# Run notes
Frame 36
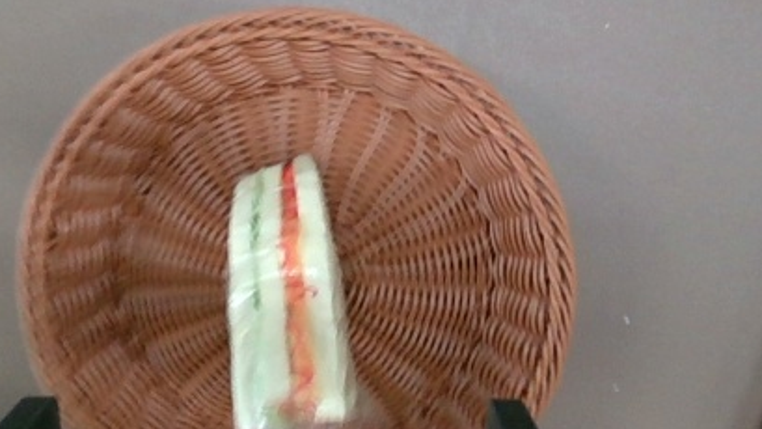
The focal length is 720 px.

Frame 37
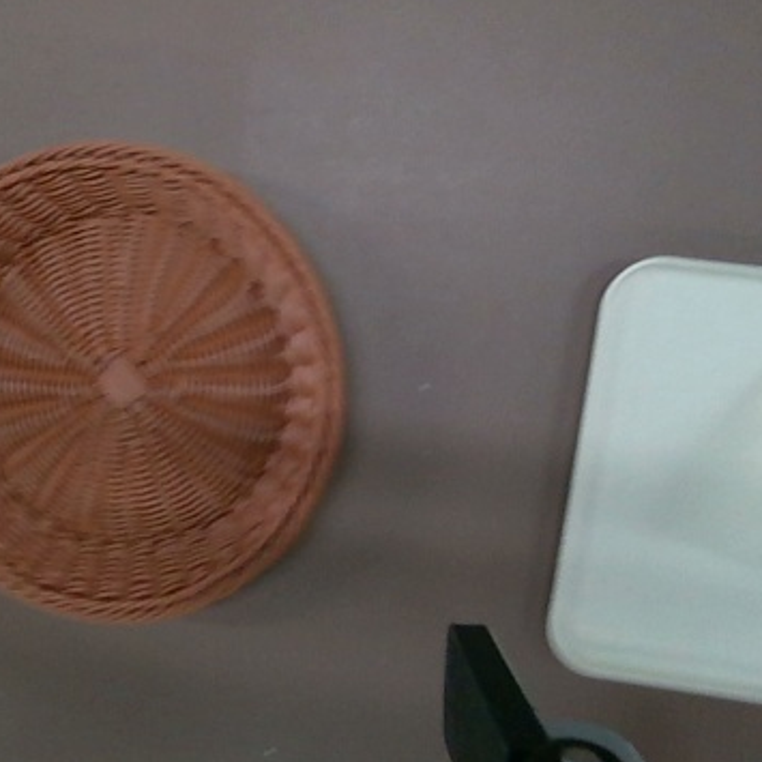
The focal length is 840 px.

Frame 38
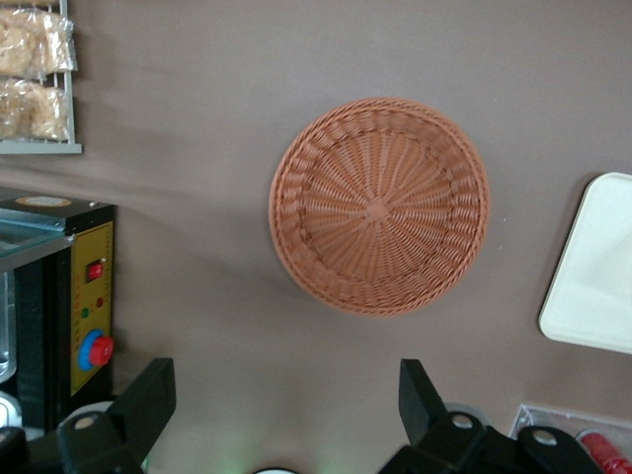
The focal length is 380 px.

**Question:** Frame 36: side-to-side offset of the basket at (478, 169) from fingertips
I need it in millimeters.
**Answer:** Right: 92 mm

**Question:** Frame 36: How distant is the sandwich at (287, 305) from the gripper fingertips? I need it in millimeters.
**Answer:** 172 mm

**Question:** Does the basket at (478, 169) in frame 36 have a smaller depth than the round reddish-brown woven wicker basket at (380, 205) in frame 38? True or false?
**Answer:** True

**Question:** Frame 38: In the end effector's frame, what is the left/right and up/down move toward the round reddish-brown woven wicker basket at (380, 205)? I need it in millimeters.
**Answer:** Right: 103 mm / up: 39 mm

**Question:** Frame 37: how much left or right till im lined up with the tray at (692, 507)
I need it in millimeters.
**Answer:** Right: 276 mm

